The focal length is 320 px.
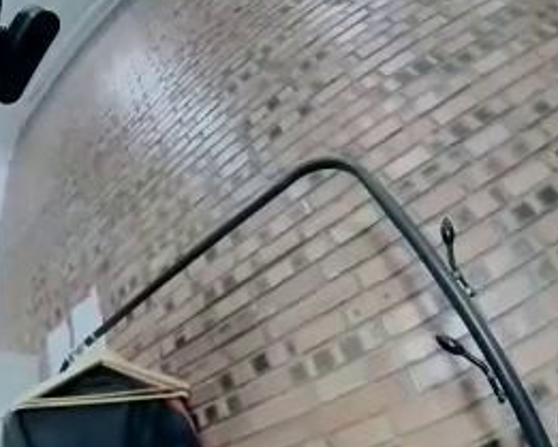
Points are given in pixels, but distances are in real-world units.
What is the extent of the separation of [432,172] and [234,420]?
2.481 ft

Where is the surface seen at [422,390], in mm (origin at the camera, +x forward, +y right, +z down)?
(552, 287, 304)

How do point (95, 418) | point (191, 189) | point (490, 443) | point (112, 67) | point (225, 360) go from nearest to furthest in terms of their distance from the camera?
1. point (490, 443)
2. point (95, 418)
3. point (225, 360)
4. point (191, 189)
5. point (112, 67)

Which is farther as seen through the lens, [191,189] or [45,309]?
[45,309]

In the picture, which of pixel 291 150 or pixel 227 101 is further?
pixel 227 101

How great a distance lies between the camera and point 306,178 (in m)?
0.90

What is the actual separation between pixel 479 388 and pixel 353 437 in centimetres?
26.5

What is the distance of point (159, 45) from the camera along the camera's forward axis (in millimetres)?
1884

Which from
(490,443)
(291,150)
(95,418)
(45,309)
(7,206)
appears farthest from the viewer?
(7,206)

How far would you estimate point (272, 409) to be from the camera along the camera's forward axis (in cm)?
65.7

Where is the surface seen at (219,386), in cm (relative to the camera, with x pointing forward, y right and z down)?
(74.4, -14.9, 41.1)

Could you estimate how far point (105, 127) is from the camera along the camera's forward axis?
1.78 meters

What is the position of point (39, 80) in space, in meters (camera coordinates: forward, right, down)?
(3.285, -2.713, -1.875)

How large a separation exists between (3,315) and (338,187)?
2273 millimetres

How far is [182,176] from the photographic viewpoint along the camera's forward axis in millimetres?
1179

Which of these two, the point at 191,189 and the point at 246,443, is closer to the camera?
the point at 246,443

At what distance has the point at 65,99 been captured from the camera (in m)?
2.63

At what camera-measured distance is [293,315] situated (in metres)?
0.74

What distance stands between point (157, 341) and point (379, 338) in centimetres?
66.2

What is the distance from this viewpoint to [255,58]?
1284 mm

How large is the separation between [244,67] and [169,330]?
1036mm

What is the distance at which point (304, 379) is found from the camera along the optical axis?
66.1cm

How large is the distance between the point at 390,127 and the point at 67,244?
152.6 cm
